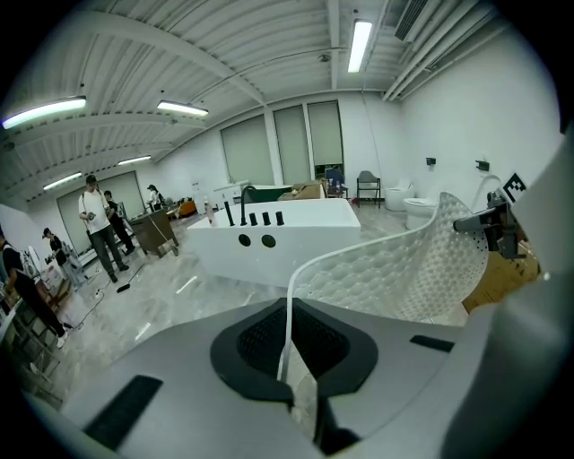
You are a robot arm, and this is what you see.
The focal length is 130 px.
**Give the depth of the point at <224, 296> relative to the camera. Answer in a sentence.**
The depth is 1.10m.

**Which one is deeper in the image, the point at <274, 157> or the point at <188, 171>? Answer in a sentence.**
The point at <188, 171> is more distant.

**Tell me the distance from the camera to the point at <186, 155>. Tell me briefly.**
Looks like 4.16m.

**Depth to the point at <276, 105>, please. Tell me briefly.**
About 2.85m from the camera.

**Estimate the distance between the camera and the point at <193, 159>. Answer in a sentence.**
The camera is 4.14m from the point at <193, 159>.

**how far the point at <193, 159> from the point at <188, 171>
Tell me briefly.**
Best guess: 0.57m.

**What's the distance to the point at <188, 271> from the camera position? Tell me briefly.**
Around 1.49m.

